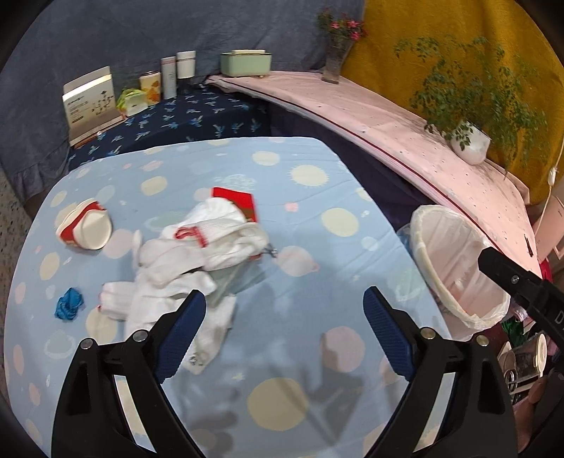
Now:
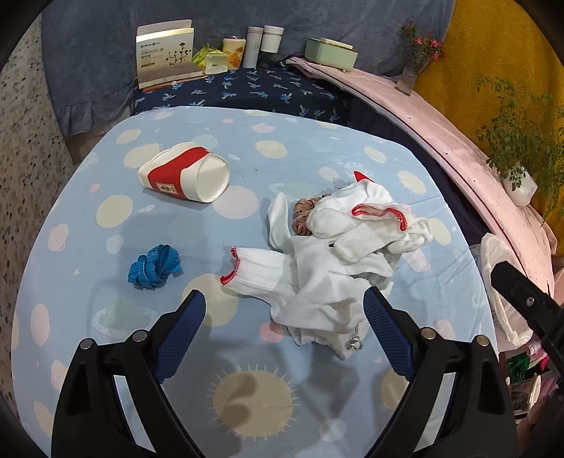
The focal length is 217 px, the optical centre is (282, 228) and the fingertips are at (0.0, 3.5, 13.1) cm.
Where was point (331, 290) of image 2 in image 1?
[149, 312]
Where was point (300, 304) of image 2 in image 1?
[129, 324]
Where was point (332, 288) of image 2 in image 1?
[151, 310]
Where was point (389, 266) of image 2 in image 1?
[210, 283]
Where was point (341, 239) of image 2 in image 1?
[152, 266]
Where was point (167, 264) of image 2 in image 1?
[72, 302]
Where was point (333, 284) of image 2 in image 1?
[152, 306]
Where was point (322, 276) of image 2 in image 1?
[138, 301]
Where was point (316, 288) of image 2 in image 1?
[135, 311]
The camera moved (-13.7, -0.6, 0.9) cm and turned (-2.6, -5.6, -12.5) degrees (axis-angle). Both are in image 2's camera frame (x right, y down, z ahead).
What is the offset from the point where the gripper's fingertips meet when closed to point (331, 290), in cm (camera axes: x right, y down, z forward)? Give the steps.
Match in image 1: (149, 312)
Lens distortion: too large to triangulate
Depth ≈ 14.0 cm
Right of the camera ≈ 3.3 cm
Down from the camera ≈ 4.2 cm
Offset = (right, down, depth) - fingertips = (3.3, 4.2, 14.0) - (0.0, 3.5, 13.1) = (3.3, 0.7, 0.9) cm
Between the fingers? maybe
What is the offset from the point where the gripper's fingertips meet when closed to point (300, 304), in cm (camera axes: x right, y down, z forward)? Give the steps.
Match in image 1: (129, 324)
Lens distortion: too large to triangulate
Depth ≈ 13.6 cm
Right of the camera ≈ 1.2 cm
Down from the camera ≈ 5.0 cm
Offset = (right, down, depth) - fingertips = (1.2, 5.0, 13.6) - (0.0, 3.5, 13.1) = (1.2, 1.5, 0.5) cm
Between the fingers? maybe
